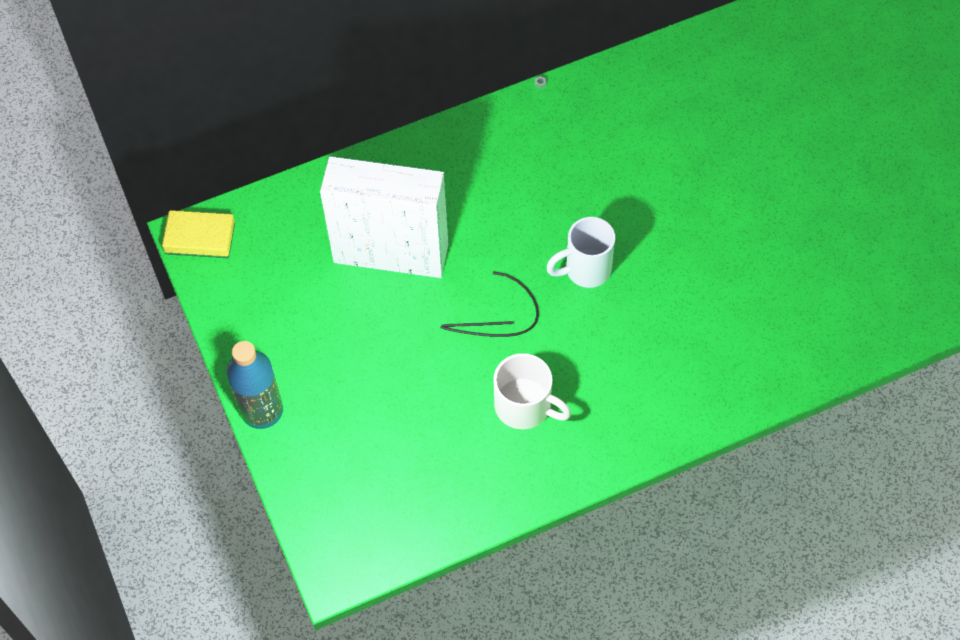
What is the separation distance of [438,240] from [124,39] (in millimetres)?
697

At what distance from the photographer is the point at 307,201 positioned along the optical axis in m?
2.523

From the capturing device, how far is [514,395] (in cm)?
235.9

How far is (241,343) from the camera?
86.74 inches

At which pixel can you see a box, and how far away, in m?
(386,216), 2.325 m

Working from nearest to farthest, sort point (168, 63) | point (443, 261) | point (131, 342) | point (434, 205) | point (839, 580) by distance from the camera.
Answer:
point (434, 205)
point (443, 261)
point (168, 63)
point (839, 580)
point (131, 342)

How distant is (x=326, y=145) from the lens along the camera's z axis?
10.389 feet

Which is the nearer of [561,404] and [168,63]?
[561,404]

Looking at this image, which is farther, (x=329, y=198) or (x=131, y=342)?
(x=131, y=342)

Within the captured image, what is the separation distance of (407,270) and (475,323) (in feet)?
0.440

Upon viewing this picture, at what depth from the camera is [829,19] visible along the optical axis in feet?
8.760

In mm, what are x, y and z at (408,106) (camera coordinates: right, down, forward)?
(-138, -411, 3174)

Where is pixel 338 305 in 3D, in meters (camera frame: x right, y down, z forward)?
(-0.209, -0.021, 2.437)

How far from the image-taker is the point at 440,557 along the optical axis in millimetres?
2251

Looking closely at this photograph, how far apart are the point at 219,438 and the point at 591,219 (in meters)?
1.137

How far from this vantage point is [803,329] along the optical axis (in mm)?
2406

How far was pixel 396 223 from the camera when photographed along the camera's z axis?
233.7 cm

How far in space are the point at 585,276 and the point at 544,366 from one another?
0.609 feet
